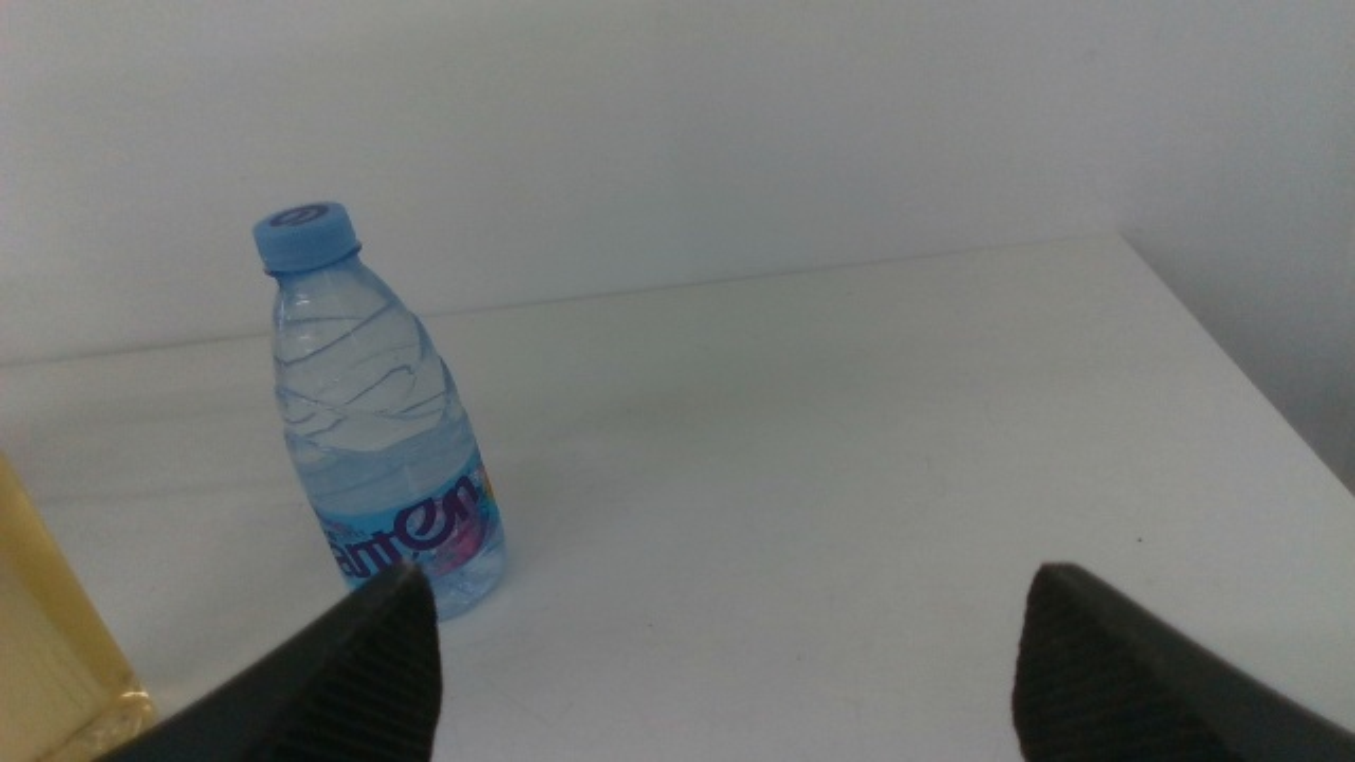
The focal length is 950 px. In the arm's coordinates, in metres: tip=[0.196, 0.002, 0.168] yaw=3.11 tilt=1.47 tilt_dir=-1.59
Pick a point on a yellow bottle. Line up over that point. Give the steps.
Yellow bottle: at (51, 633)
Going straight down, the gripper lands: below the picture
Gap right in the picture ~ -0.237 m
Gap up in the picture ~ 0.161 m
Picture right, in the arm's axes = (cos(yaw), sin(yaw)) = (cos(3.11), sin(3.11)) = (-1.000, 0.032)
Picture up, in the arm's axes = (-sin(yaw), cos(yaw)) = (-0.032, -1.000)
Move = gap right * picture right + gap up * picture up = -0.237 * (-1.000, 0.032) + 0.161 * (-0.032, -1.000) = (0.232, -0.169) m
Goal = tip + move = (0.196, 0.002) + (0.232, -0.169) = (0.428, -0.167) m
Length of the move = sqrt(0.232**2 + (-0.169)**2) = 0.287 m
Lined up before moving (within 0.02 m)? 0.287 >= 0.02, so no
